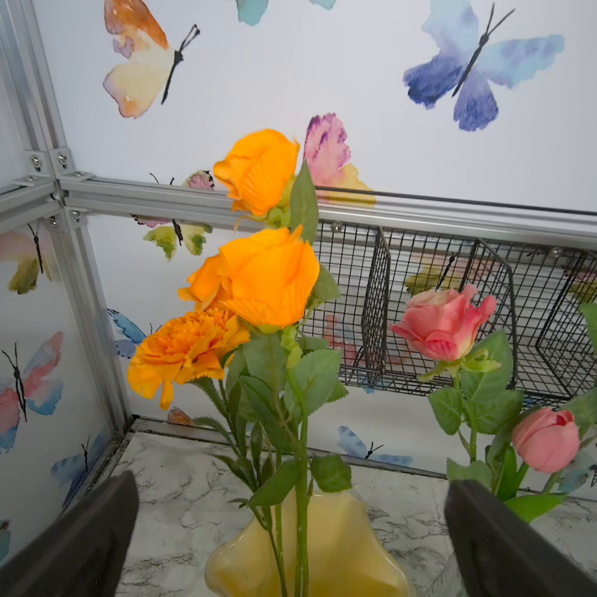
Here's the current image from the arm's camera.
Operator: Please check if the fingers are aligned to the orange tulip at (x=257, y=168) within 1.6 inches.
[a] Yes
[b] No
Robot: [b]
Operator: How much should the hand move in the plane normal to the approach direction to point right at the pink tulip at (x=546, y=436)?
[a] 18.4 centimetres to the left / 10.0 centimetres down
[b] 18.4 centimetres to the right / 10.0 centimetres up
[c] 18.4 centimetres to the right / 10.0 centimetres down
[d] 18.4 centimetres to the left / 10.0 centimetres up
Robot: [c]
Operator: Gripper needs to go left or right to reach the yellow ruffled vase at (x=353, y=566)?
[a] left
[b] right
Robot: [b]
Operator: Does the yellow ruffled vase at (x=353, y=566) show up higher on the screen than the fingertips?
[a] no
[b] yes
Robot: [a]
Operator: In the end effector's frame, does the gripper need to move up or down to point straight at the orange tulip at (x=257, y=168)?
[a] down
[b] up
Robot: [b]
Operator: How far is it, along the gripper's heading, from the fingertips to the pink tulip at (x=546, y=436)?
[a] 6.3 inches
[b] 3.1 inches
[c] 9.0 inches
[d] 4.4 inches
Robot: [d]
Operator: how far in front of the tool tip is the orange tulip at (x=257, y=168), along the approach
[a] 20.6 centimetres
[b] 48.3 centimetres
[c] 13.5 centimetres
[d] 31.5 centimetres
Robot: [a]
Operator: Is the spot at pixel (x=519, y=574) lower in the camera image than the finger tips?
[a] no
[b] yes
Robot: [b]
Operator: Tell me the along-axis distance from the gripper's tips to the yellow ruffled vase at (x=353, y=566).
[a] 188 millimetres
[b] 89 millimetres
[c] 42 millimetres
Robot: [b]
